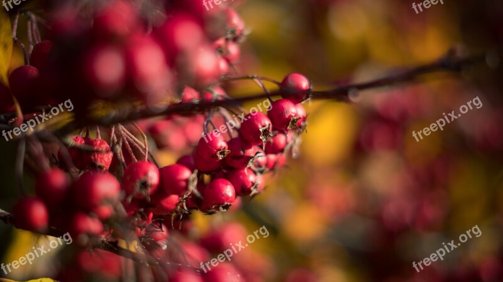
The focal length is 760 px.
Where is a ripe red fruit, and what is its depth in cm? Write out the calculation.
Pixel: (146, 63)
Edge pixels: (135, 34), (155, 88)
Span in the image = sqrt((155 - 135)^2 + (88 - 34)^2) = 58 px
Actual span ≈ 1.0 cm
Depth = focal length * actual span / span in the image = 760 * 1.0 / 58 = 13.1 cm
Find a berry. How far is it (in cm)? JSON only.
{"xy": [95, 189], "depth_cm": 14.7}
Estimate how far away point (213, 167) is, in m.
0.18
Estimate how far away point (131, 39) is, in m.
0.14
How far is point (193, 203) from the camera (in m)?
0.18
